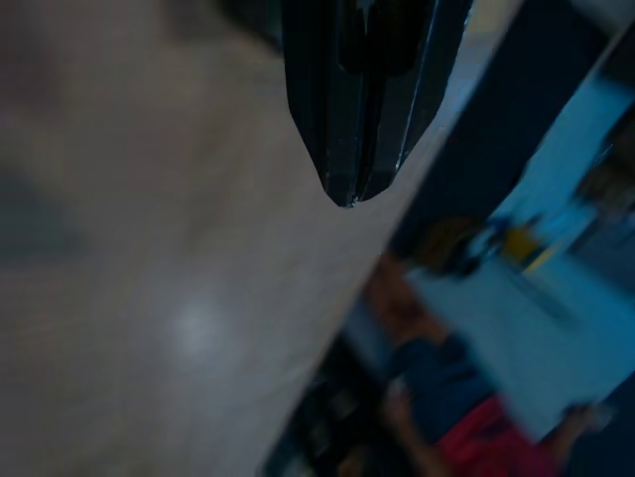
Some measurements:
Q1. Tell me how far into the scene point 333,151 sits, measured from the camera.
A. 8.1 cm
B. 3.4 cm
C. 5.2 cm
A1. A. 8.1 cm

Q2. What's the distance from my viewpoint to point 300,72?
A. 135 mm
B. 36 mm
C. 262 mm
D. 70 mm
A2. D. 70 mm

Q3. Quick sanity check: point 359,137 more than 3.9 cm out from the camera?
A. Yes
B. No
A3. A. Yes

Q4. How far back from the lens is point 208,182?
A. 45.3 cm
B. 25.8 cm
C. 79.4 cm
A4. B. 25.8 cm

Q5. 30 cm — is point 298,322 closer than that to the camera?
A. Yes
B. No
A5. B. No

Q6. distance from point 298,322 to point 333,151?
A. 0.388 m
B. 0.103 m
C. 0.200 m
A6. A. 0.388 m

